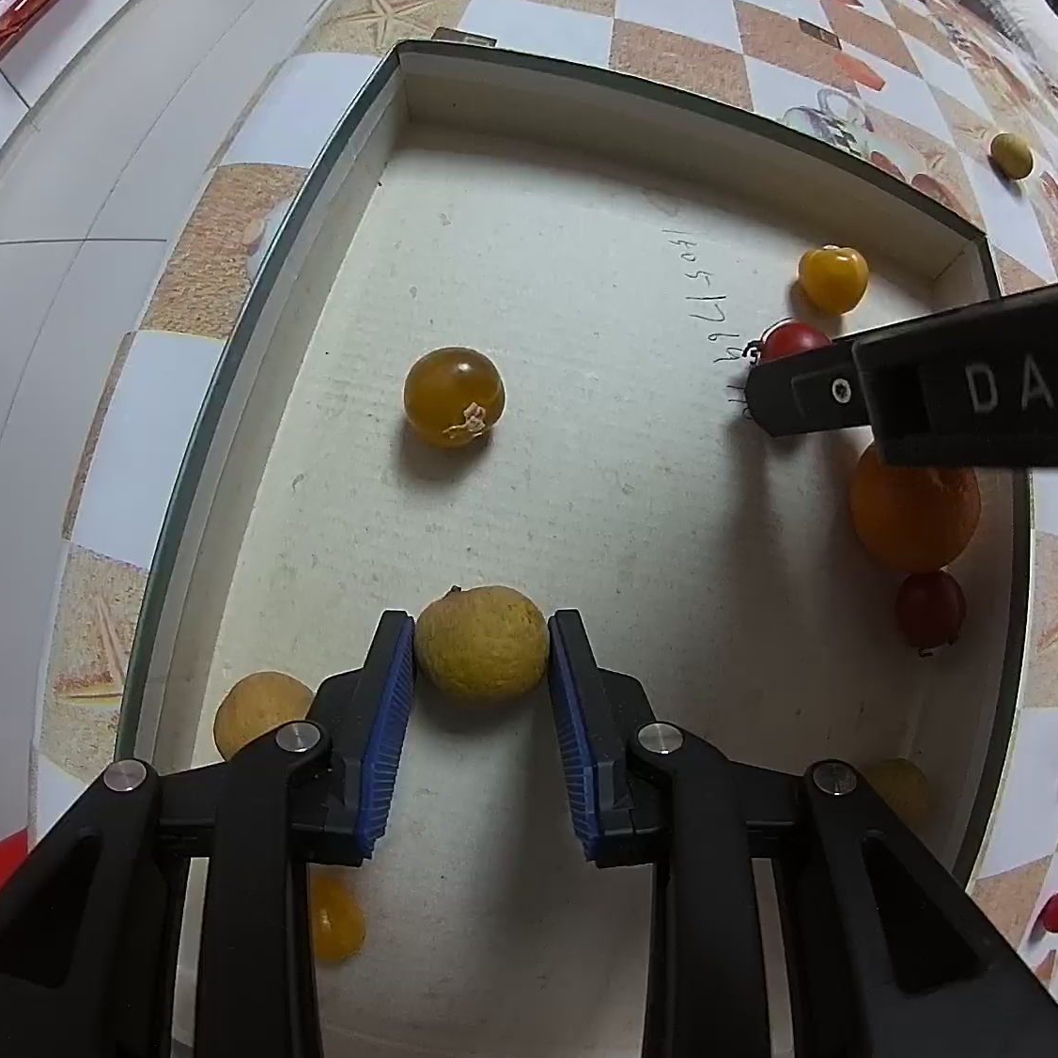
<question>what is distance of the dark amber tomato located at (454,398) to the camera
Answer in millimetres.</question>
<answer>125 millimetres</answer>
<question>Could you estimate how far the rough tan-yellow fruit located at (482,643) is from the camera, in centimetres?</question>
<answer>10.6 centimetres</answer>
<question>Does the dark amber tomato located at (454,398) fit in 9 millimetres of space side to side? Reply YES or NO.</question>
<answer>NO</answer>
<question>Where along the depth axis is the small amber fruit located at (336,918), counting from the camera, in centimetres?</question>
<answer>10.3 centimetres</answer>
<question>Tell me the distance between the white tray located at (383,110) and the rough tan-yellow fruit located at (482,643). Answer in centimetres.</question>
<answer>15.1 centimetres</answer>
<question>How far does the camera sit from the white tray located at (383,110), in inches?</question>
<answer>5.8 inches</answer>
